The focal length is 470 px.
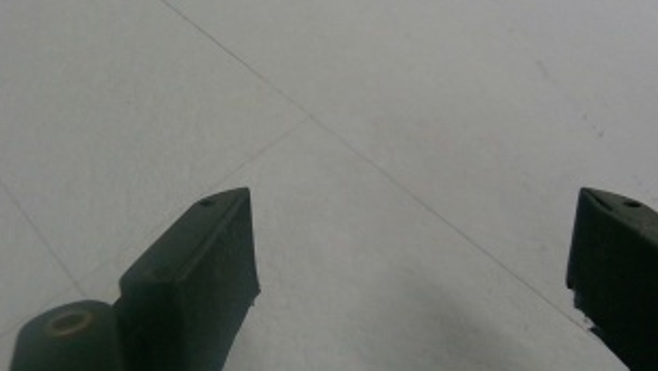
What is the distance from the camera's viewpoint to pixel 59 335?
64mm

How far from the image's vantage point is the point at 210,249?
79mm

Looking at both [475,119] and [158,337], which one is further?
[475,119]

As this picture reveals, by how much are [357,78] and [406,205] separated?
6.0cm

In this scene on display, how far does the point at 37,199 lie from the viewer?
0.16 meters

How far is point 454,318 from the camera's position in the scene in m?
0.13

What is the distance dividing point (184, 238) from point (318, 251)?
70 millimetres

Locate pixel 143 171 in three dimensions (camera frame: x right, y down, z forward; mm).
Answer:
(-62, -5, 163)

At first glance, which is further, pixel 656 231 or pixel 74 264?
pixel 74 264

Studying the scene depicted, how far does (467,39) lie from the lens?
0.20 metres

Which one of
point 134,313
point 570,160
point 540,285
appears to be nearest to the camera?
point 134,313

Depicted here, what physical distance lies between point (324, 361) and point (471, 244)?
0.190 ft

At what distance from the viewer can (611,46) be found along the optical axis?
0.20 meters

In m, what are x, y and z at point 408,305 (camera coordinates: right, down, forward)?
(0.024, 0.035, 0.135)

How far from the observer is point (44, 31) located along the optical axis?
0.663 ft

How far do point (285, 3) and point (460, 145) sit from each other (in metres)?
0.10

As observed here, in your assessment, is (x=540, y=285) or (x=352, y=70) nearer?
(x=540, y=285)

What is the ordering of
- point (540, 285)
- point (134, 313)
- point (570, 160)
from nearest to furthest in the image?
point (134, 313), point (540, 285), point (570, 160)

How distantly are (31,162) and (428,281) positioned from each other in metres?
0.14

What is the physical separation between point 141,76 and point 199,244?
13.2 cm

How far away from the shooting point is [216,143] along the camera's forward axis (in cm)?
16.9

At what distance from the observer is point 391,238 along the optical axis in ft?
0.48

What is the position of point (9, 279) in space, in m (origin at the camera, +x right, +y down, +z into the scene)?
(-0.092, 0.027, 0.143)
